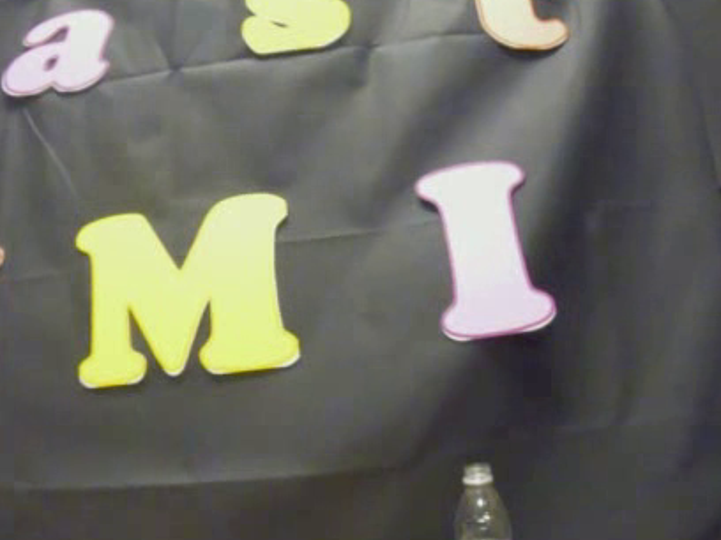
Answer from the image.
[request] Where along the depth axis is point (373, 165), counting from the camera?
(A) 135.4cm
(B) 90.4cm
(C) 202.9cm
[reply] (B)
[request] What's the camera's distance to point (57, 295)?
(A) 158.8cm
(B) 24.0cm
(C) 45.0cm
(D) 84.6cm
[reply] (D)
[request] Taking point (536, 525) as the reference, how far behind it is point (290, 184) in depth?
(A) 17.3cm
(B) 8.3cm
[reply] (A)
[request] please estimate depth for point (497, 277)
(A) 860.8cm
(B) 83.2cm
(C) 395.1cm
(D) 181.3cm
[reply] (B)
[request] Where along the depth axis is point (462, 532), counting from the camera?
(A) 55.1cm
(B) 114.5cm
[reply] (A)
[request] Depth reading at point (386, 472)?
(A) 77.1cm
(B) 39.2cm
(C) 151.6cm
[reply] (A)
